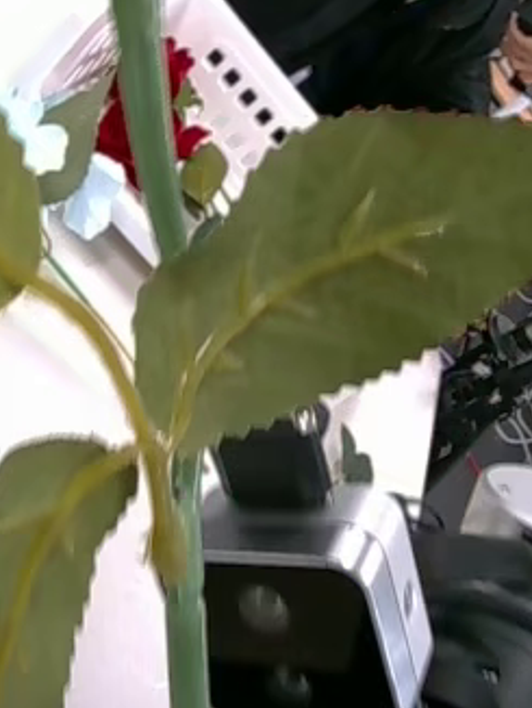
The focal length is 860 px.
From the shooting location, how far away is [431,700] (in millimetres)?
198

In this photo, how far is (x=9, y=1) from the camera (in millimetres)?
745

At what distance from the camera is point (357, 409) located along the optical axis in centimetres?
86.1

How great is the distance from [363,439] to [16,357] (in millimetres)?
397

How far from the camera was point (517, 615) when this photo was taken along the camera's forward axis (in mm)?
234

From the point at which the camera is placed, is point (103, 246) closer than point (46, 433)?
No

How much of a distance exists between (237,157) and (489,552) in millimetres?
680

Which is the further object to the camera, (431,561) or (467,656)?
(431,561)

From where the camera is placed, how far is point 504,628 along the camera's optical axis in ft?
0.762

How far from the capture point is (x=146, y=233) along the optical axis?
0.689 meters

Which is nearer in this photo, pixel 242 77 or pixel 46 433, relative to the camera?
pixel 46 433

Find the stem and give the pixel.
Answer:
[185, 676]

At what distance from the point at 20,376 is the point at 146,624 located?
0.567ft

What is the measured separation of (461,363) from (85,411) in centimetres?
65.3

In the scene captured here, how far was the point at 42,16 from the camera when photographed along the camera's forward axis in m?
0.774

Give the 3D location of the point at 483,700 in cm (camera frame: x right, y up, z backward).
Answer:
(5.0, -8.1, -20.0)

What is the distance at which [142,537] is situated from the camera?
555 millimetres

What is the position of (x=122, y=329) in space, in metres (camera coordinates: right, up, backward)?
(-0.107, 0.019, -0.641)
